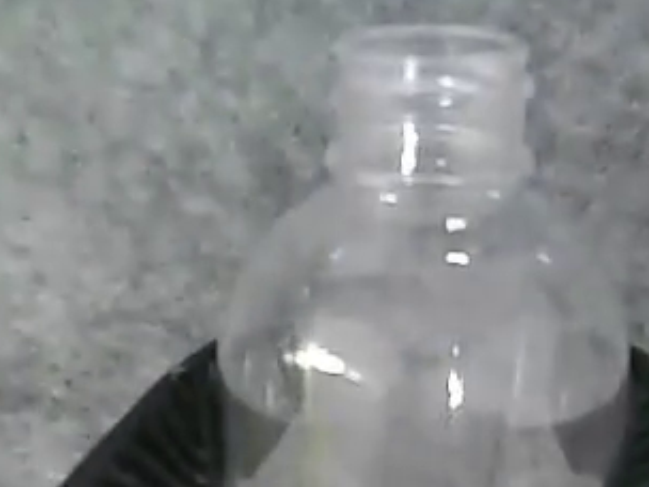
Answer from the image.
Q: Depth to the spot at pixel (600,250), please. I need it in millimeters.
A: 115
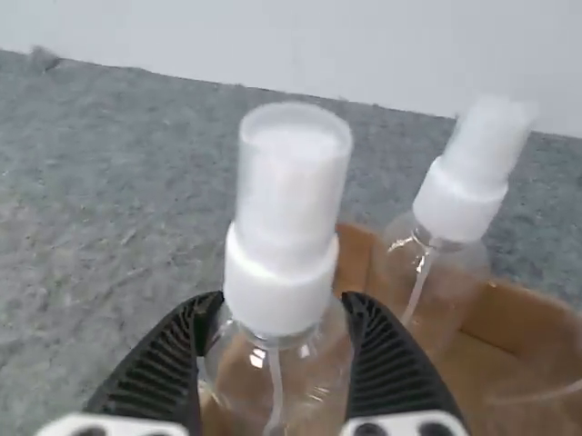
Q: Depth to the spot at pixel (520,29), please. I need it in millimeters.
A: 291
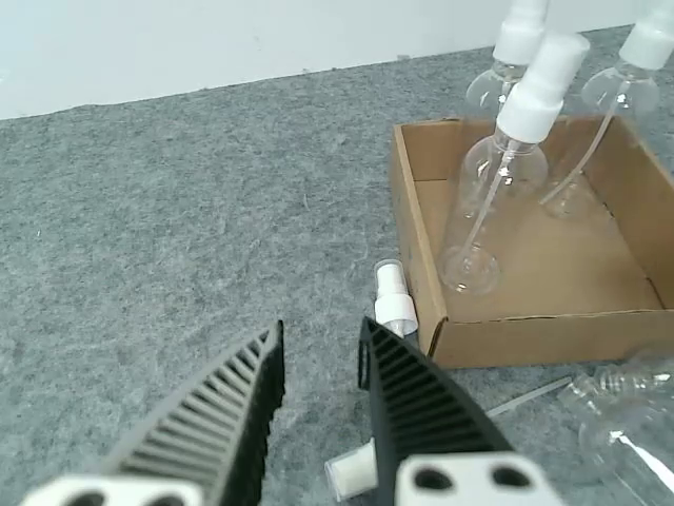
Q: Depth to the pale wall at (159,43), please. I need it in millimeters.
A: 420
